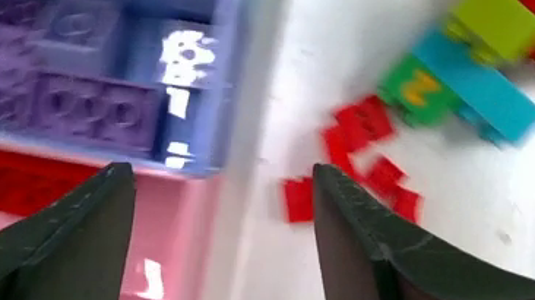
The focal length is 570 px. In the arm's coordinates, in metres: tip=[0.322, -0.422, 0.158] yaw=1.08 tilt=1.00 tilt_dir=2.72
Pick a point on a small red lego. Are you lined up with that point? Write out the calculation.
Small red lego: pixel (297, 189)
Going straight down, the gripper lands at: (262, 174)
Gap right in the picture ~ 0.018 m
Gap up in the picture ~ -0.008 m
Picture right, in the arm's axes = (cos(yaw), sin(yaw)) = (cos(1.08), sin(1.08)) = (0.471, 0.882)
Picture up, in the arm's axes = (-sin(yaw), cos(yaw)) = (-0.882, 0.471)
Move = gap right * picture right + gap up * picture up = 0.018 * (0.471, 0.882) + (-0.008) * (-0.882, 0.471) = (0.016, 0.012) m
Goal = tip + move = (0.322, -0.422) + (0.016, 0.012) = (0.338, -0.410) m
Distance to move = sqrt(0.016**2 + 0.012**2) = 0.02000 m
Lined up (within 0.02 m)? 0.02000 >= 0.02, so no
